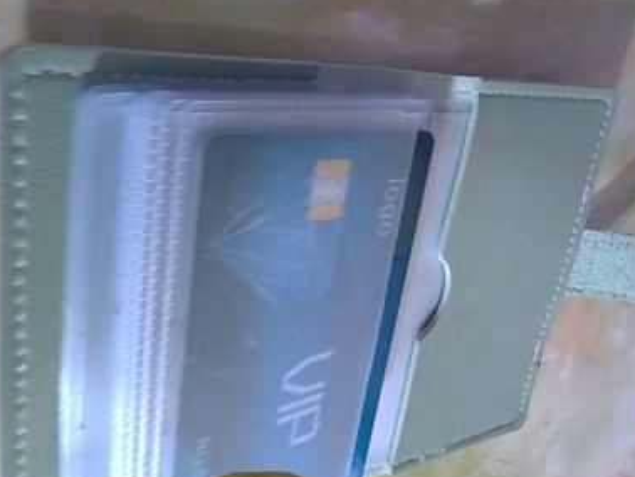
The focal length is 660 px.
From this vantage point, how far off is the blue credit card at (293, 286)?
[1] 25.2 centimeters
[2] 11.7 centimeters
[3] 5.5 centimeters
2
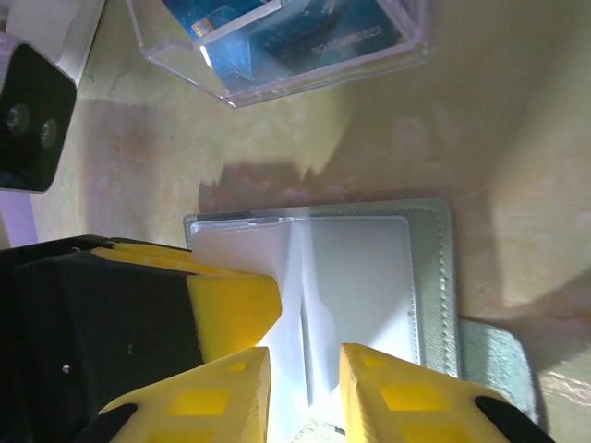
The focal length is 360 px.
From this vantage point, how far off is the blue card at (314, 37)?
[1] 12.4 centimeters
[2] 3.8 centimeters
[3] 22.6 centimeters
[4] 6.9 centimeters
1
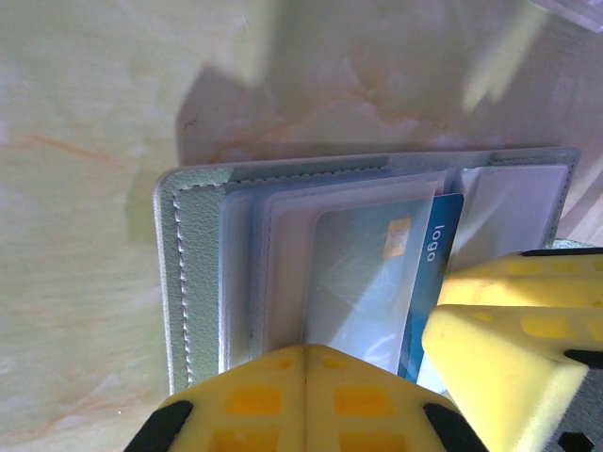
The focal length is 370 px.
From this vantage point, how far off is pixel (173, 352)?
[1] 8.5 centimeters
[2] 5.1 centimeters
1
